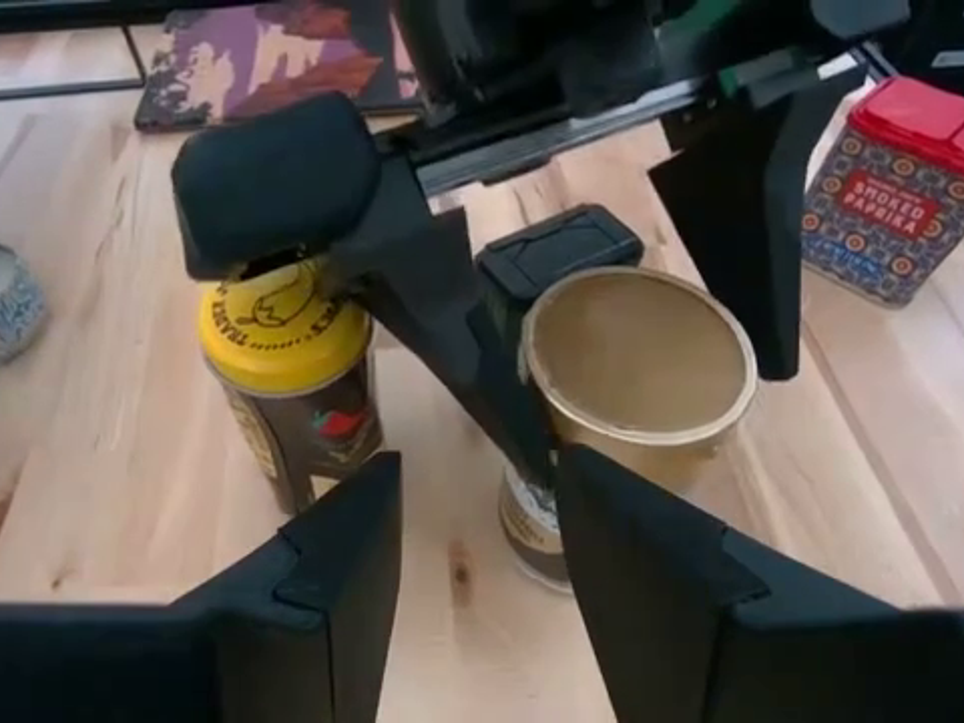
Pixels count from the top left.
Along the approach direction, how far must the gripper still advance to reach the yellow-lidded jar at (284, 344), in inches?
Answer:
2.6 in.
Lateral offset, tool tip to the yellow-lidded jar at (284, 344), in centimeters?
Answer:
4.6 cm left.
